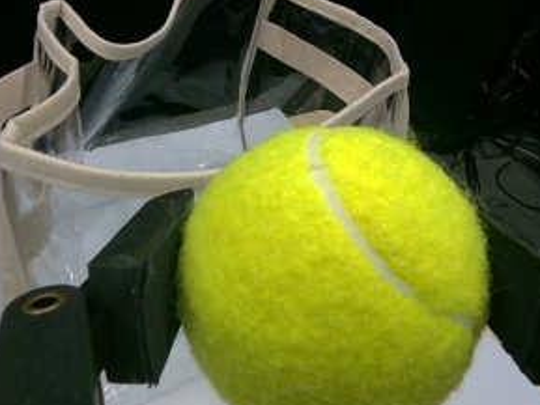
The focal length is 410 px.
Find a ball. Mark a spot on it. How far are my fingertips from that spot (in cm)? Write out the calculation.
Where the fingertips would meet: at (322, 217), depth: about 11.2 cm
Ball: at (335, 273), depth: about 6.4 cm
Ahead = object depth - fingertip depth = 6.4 - 11.2 = -4.8 cm
Right of the fingertips: about -0.2 cm
Down from the fingertips: about 0.6 cm
Distance = sqrt(ahead^2 + right^2 + down^2) = sqrt((-4.8)^2 + (-0.2)^2 + 0.6^2) = 4.8 cm
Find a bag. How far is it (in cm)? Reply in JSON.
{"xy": [204, 90], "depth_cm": 40.7}
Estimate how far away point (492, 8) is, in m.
1.251
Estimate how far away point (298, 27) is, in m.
0.336
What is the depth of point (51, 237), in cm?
18.5
